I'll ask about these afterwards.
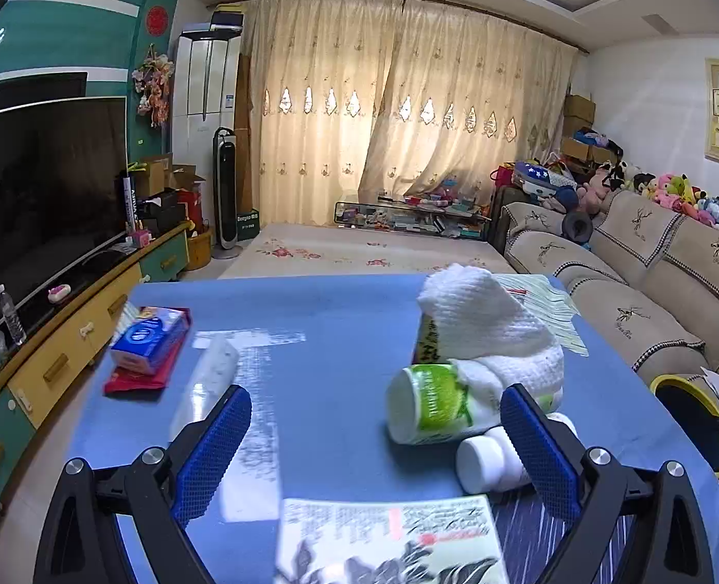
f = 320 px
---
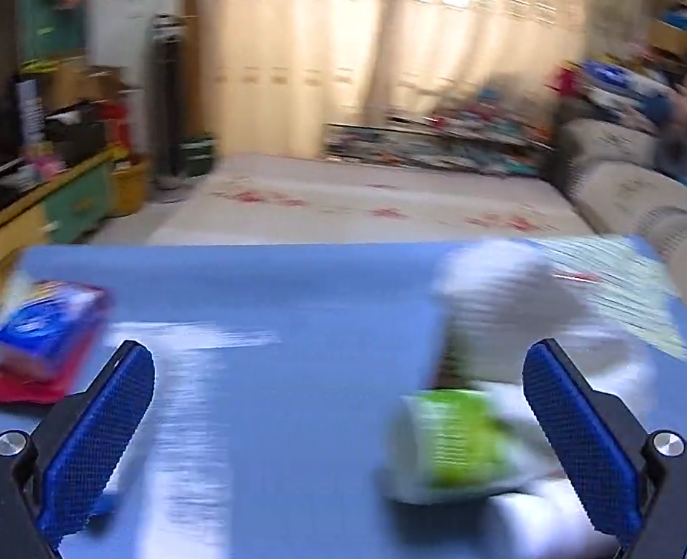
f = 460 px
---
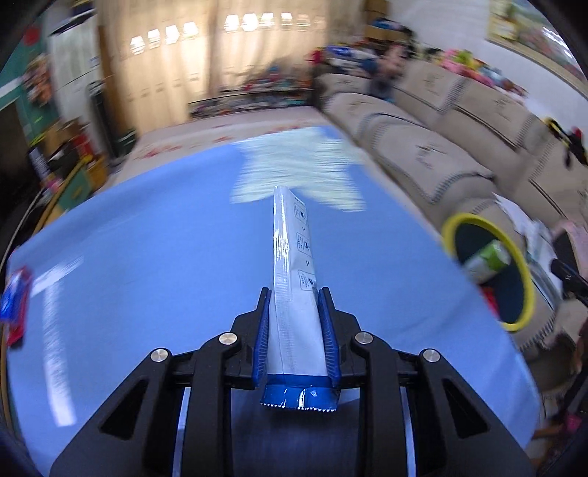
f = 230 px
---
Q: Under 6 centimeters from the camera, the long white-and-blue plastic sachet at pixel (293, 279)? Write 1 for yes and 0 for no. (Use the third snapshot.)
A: 0
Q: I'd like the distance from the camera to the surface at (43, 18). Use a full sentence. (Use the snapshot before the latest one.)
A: The image puts the surface at (43, 18) at a depth of 163.5 centimeters.
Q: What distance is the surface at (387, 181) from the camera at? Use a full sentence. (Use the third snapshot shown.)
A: Seen from the camera, the surface at (387, 181) lies at a depth of 117.8 centimeters.
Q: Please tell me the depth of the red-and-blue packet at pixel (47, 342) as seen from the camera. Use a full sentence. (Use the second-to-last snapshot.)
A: The camera is separated from the red-and-blue packet at pixel (47, 342) by 24.7 centimeters.
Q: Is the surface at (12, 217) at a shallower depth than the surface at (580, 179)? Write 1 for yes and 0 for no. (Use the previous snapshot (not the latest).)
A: 1
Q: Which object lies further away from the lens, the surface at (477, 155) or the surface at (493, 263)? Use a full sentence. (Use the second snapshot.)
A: Looking at the surface at (477, 155) and the surface at (493, 263), the one further back is the surface at (477, 155).
